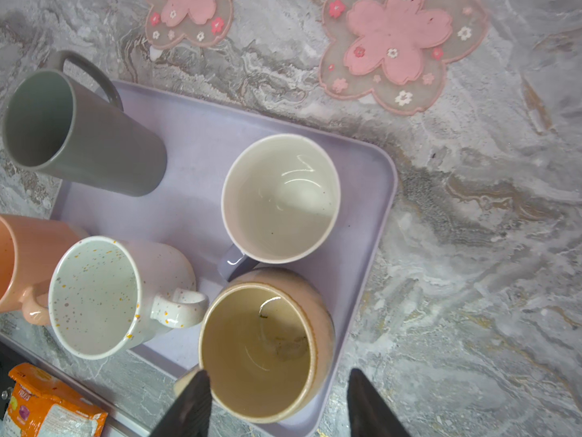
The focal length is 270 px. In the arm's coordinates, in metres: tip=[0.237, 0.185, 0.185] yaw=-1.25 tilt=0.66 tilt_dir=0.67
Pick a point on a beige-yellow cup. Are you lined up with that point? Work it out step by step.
Beige-yellow cup: at (261, 350)
Going straight down, the gripper lands at: (307, 334)
Gap right in the picture ~ -0.051 m
Gap up in the picture ~ -0.029 m
Picture right, in the arm's axes = (cos(yaw), sin(yaw)) = (cos(-1.25), sin(-1.25)) = (0.315, -0.949)
Picture up, in the arm's axes = (-sin(yaw), cos(yaw)) = (0.949, 0.315)
Move = gap right * picture right + gap up * picture up = -0.051 * (0.315, -0.949) + (-0.029) * (0.949, 0.315) = (-0.044, 0.039) m
Target = tip + move = (0.237, 0.185) + (-0.044, 0.039) = (0.193, 0.224) m
Distance to move = sqrt((-0.044)**2 + 0.039**2) = 0.059 m
Lined up (within 0.02 m)? 0.059 >= 0.02, so no
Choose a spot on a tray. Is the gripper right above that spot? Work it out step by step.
Tray: at (369, 213)
Going straight down, the gripper lands at: (307, 334)
Gap right in the picture ~ 0.049 m
Gap up in the picture ~ 0.088 m
Picture right, in the arm's axes = (cos(yaw), sin(yaw)) = (cos(-1.25), sin(-1.25)) = (0.315, -0.949)
Picture up, in the arm's axes = (-sin(yaw), cos(yaw)) = (0.949, 0.315)
Move = gap right * picture right + gap up * picture up = 0.049 * (0.315, -0.949) + 0.088 * (0.949, 0.315) = (0.099, -0.019) m
Target = tip + move = (0.237, 0.185) + (0.099, -0.019) = (0.336, 0.166) m
Distance to move = sqrt(0.099**2 + (-0.019)**2) = 0.101 m
Lined up (within 0.02 m)? 0.101 >= 0.02, so no
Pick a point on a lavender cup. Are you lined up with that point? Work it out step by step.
Lavender cup: at (281, 199)
Going straight down, the gripper lands at: (307, 334)
Gap right in the picture ~ -0.035 m
Gap up in the picture ~ 0.104 m
Picture right, in the arm's axes = (cos(yaw), sin(yaw)) = (cos(-1.25), sin(-1.25)) = (0.315, -0.949)
Picture up, in the arm's axes = (-sin(yaw), cos(yaw)) = (0.949, 0.315)
Move = gap right * picture right + gap up * picture up = -0.035 * (0.315, -0.949) + 0.104 * (0.949, 0.315) = (0.088, 0.066) m
Target = tip + move = (0.237, 0.185) + (0.088, 0.066) = (0.325, 0.251) m
Distance to move = sqrt(0.088**2 + 0.066**2) = 0.110 m
Lined up (within 0.02 m)? 0.110 >= 0.02, so no
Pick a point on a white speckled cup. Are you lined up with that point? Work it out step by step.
White speckled cup: at (98, 296)
Going straight down, the gripper lands at: (307, 334)
Gap right in the picture ~ -0.206 m
Gap up in the picture ~ 0.017 m
Picture right, in the arm's axes = (cos(yaw), sin(yaw)) = (cos(-1.25), sin(-1.25)) = (0.315, -0.949)
Picture up, in the arm's axes = (-sin(yaw), cos(yaw)) = (0.949, 0.315)
Move = gap right * picture right + gap up * picture up = -0.206 * (0.315, -0.949) + 0.017 * (0.949, 0.315) = (-0.049, 0.201) m
Target = tip + move = (0.237, 0.185) + (-0.049, 0.201) = (0.188, 0.386) m
Distance to move = sqrt((-0.049)**2 + 0.201**2) = 0.207 m
Lined up (within 0.02 m)? 0.207 >= 0.02, so no
